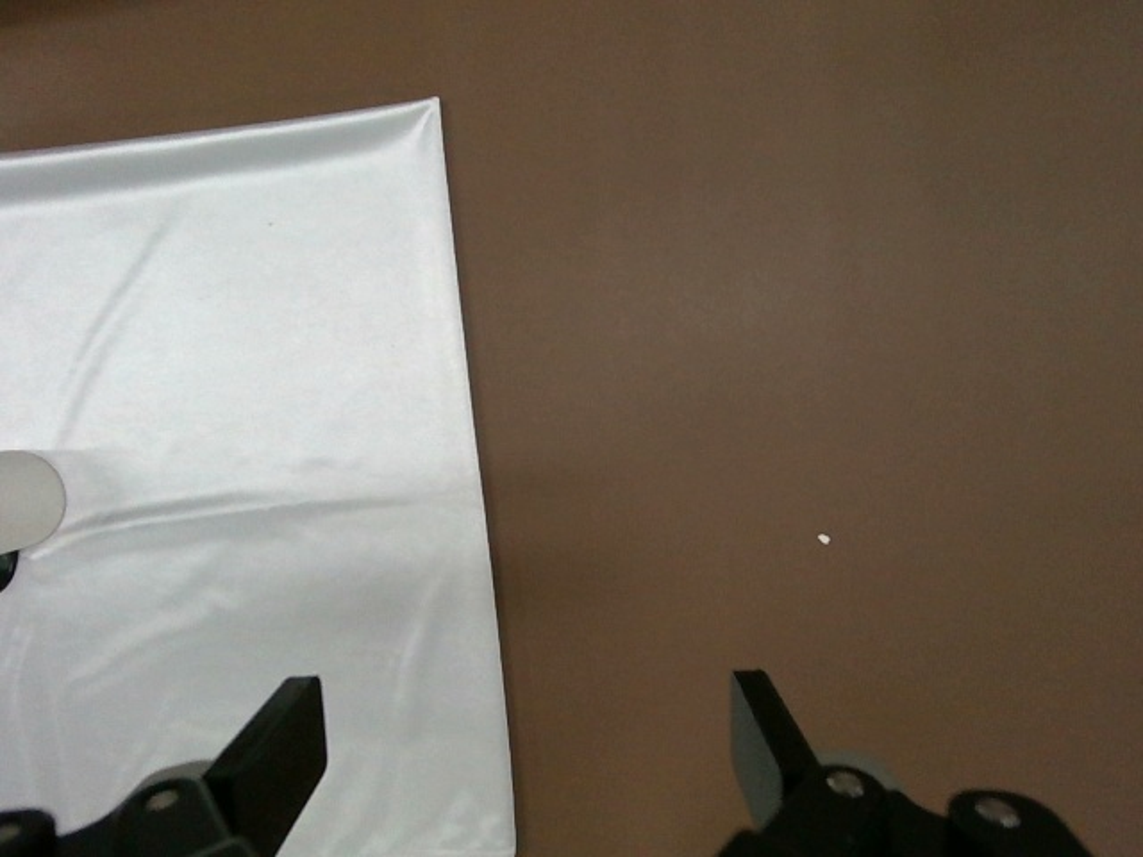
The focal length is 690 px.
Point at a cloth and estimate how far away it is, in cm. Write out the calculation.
Position in the image: (236, 374)
Endpoints: (69, 502), (479, 476)
Size in pixels = √((479 − 69)² + (502 − 476)²) = 411 px
Actual size ≈ 38.0 cm
Distance = focal length × actual size ÷ size in pixels = 690 × 38.0 ÷ 411 = 63.8 cm
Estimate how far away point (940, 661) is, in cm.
60.5
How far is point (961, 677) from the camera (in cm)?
60.6
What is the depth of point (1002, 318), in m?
0.58
